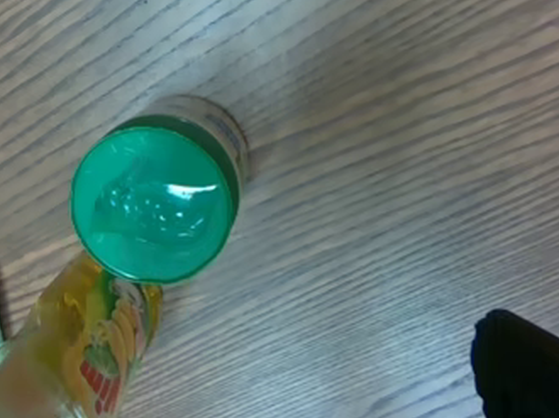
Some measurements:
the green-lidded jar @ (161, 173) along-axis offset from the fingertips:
11.3 cm
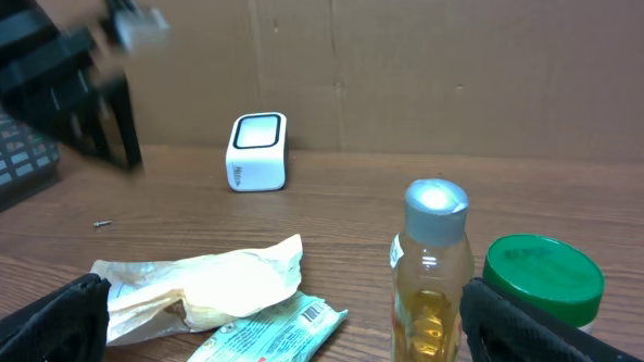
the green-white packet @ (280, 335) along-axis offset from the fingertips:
12.4 cm
